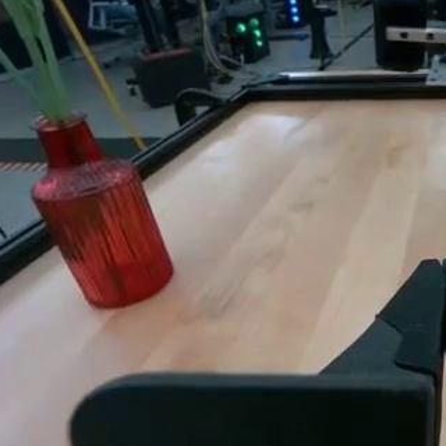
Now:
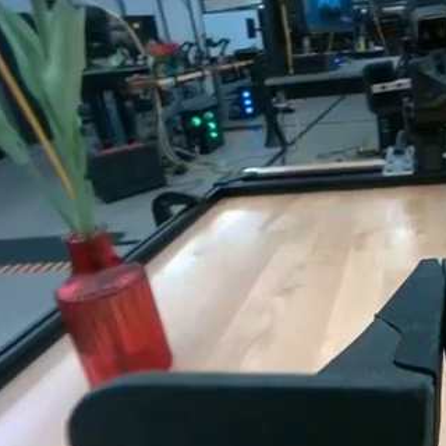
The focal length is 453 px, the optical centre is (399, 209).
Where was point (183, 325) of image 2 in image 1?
[189, 237]
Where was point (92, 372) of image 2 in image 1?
[83, 280]
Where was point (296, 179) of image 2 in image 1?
[330, 84]
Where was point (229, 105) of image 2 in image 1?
[275, 13]
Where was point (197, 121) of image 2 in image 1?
[242, 28]
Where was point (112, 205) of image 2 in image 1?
[158, 111]
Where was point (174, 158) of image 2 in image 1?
[220, 66]
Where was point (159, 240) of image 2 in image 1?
[176, 143]
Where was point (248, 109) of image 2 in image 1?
[295, 17]
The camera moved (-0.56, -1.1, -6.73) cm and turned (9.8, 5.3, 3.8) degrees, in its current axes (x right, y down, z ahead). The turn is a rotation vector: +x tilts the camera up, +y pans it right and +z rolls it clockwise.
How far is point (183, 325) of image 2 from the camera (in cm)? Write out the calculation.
Same point in image 1: (189, 237)
Lens distortion: small
With the camera's turn undone = (189, 237) rotated by (-9.8, -5.3, -3.8) degrees = (134, 337)
Disparity in x = 134 - 183 = -49 px
Pixels from centre = 134 - 399 = -265 px
Depth = (focal length · move right - pixels from centre · move ahead) / disparity = (453 · (-0.56) - (-265) · (-6.73)) / (-49) = (-253.68 - 1783.45) / (-49) = -2037.13 / (-49) = 41.6 cm
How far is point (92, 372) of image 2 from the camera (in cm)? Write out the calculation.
Same point in image 1: (83, 280)
Lens distortion: too large to triangulate
Depth by eye ≈ 33.1 cm
